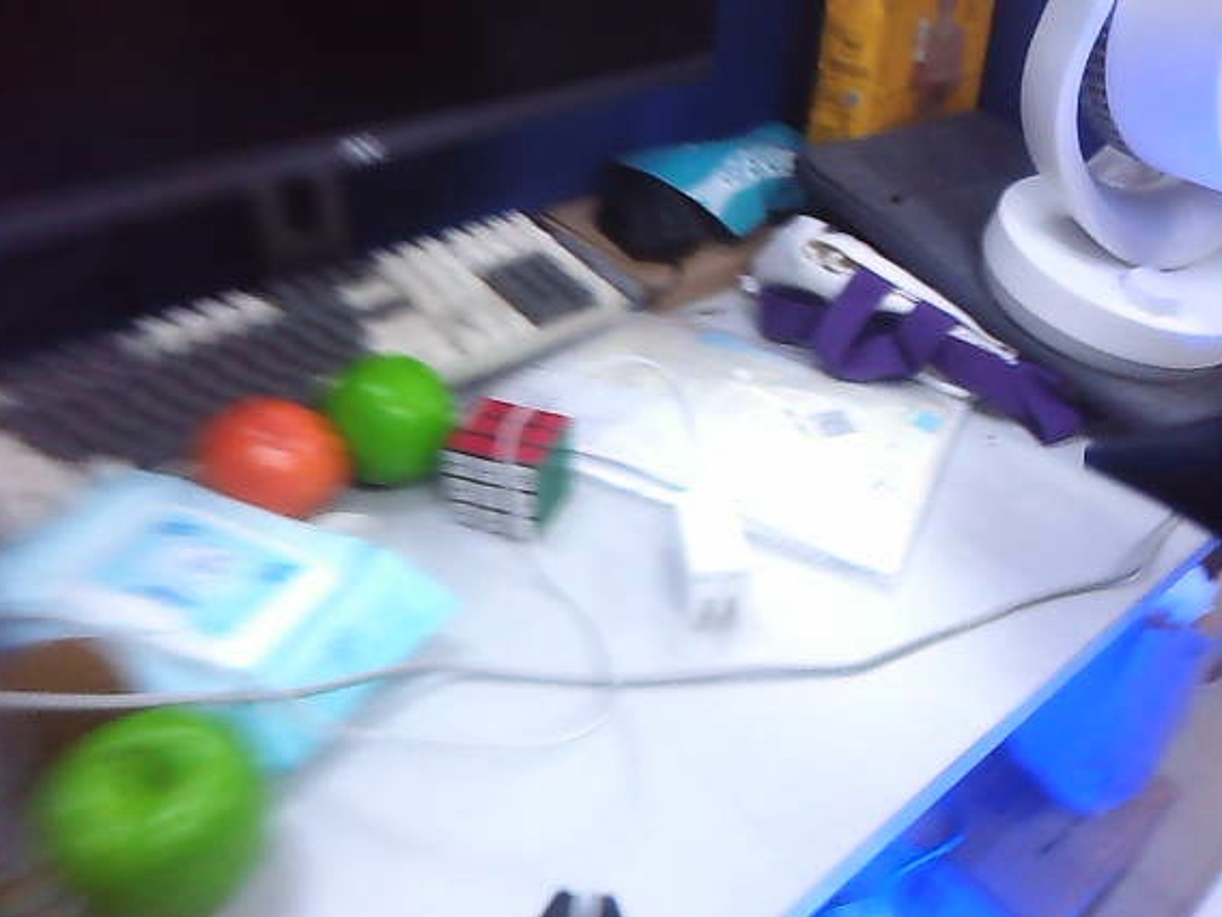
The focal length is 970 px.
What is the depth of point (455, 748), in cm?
47.6
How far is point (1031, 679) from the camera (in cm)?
53.4
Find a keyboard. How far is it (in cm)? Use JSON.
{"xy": [476, 300], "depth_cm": 73.2}
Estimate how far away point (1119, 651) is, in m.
0.802
